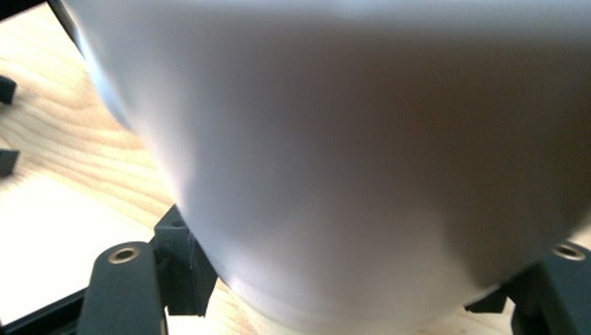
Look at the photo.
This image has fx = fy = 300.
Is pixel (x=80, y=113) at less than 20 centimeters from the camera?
no

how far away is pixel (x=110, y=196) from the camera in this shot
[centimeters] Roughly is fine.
20 centimeters

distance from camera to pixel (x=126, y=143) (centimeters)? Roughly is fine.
23 centimeters

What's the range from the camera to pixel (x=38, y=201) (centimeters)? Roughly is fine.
20 centimeters

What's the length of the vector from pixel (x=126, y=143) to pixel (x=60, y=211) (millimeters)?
64 millimeters

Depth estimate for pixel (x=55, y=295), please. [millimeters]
164 millimeters

